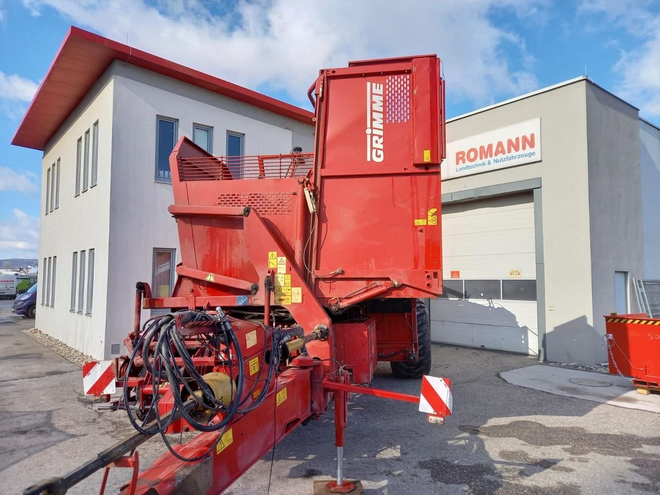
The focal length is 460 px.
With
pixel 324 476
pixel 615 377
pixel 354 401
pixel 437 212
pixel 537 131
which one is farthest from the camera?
pixel 537 131

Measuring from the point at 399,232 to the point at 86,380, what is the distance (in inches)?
138

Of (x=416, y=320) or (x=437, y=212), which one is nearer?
(x=437, y=212)

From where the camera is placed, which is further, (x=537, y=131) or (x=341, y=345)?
(x=537, y=131)

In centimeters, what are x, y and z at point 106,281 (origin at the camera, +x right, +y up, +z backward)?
(-453, -70, -934)

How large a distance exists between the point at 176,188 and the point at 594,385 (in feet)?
24.5

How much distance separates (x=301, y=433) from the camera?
5332 mm

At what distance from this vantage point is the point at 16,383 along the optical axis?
7988 mm

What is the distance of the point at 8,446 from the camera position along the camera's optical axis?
5.02 meters

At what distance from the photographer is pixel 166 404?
357 centimetres

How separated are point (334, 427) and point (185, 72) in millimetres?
8550

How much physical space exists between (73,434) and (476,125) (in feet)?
35.1

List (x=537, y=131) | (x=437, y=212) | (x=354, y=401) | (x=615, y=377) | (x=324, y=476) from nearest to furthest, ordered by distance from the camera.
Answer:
(x=324, y=476)
(x=437, y=212)
(x=354, y=401)
(x=615, y=377)
(x=537, y=131)

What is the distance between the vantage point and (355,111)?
5363 mm

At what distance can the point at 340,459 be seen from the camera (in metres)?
3.81

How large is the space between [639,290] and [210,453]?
1146cm

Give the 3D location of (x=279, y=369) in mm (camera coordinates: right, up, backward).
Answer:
(-391, -940, -3531)

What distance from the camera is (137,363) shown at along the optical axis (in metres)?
4.55

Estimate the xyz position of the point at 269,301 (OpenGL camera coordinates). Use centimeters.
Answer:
(-66, -59, -504)

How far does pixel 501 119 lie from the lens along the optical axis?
11.3 metres

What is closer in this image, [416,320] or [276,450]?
[276,450]

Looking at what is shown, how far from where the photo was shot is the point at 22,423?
5805 millimetres

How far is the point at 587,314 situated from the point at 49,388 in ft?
33.6
